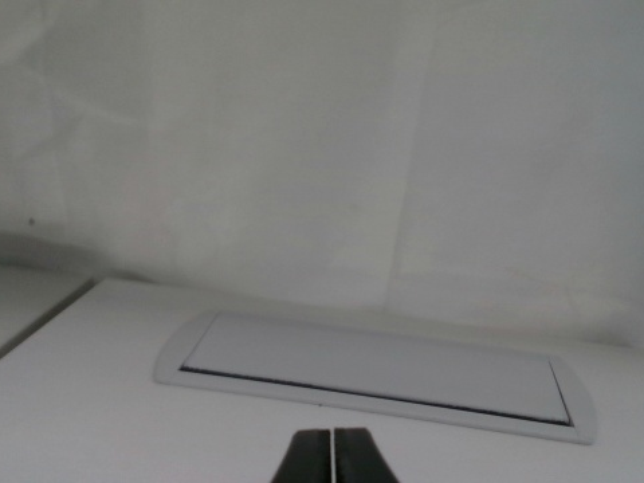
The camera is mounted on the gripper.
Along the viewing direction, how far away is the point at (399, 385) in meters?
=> 0.465 metres
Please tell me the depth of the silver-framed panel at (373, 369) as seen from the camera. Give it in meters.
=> 0.483 metres
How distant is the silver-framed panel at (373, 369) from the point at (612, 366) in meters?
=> 0.212 metres
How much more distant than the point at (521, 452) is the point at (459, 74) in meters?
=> 0.072 metres
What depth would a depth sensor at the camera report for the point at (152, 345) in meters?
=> 0.502 metres
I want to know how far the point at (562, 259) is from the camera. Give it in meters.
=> 0.528 metres
